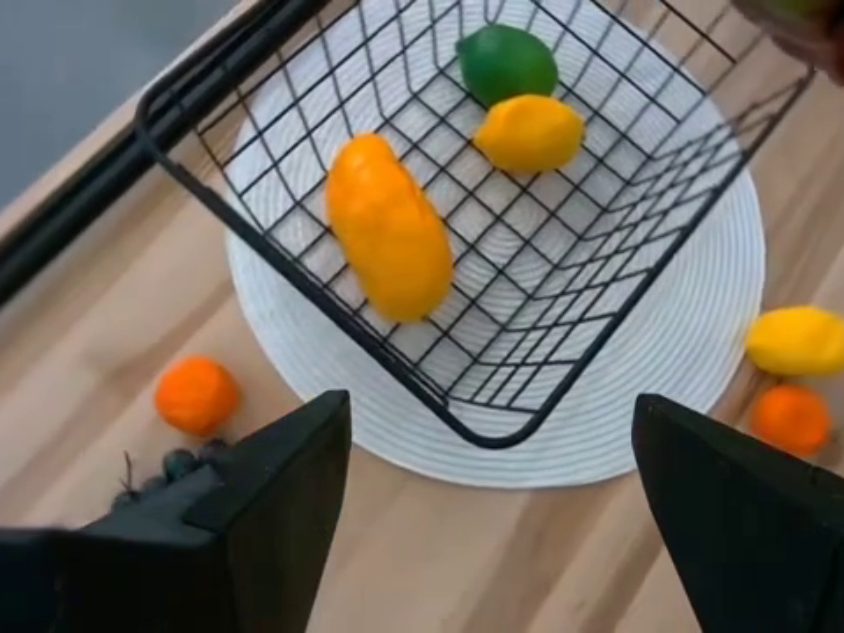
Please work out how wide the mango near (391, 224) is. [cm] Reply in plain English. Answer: A gripper closing on the mango near (391, 224) needs an opening of about 5.8 cm.
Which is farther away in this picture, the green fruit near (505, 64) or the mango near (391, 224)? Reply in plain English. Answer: As for the green fruit near (505, 64) and the mango near (391, 224), the farther away is the green fruit.
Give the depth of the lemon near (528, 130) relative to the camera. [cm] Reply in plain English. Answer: Relative to the camera, the lemon near (528, 130) sits at a depth of 35.0 cm.
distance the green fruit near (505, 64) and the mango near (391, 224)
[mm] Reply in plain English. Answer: Taking depth into account, the green fruit near (505, 64) and the mango near (391, 224) are 141 mm apart.
